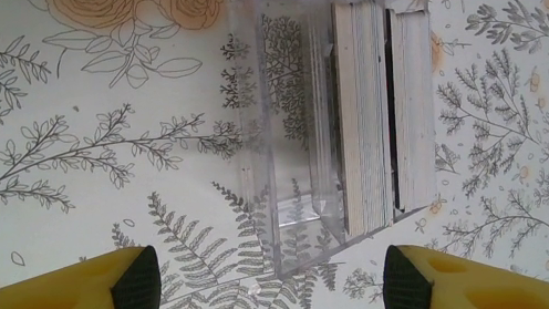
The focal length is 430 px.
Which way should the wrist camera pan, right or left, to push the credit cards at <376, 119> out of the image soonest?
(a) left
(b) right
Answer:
a
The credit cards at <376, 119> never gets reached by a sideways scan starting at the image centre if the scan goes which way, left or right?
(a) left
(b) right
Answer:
a
